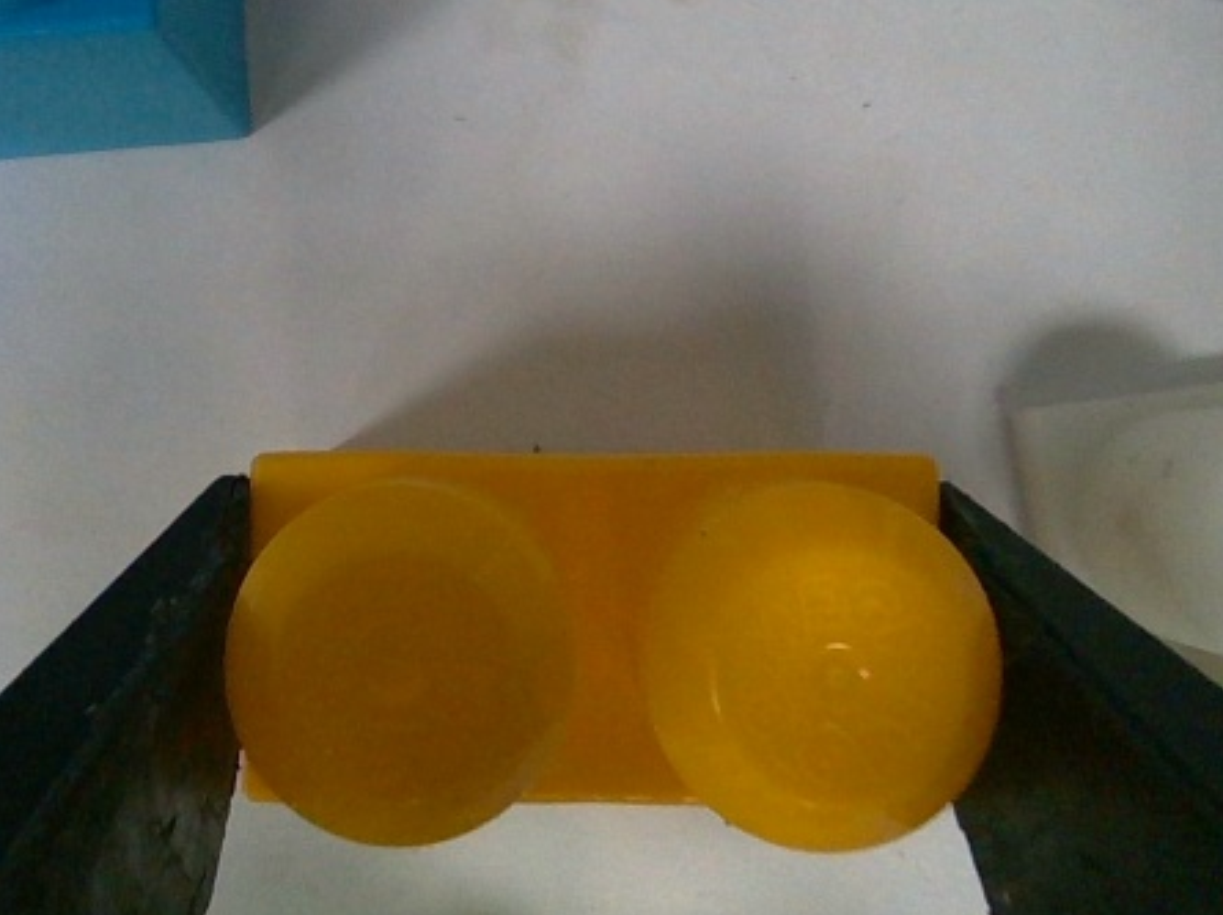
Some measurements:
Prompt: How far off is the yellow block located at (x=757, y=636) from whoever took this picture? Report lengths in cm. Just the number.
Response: 7.7

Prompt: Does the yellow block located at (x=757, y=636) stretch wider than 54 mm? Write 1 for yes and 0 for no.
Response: 0

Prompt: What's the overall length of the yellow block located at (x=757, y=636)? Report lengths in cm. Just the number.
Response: 5.5

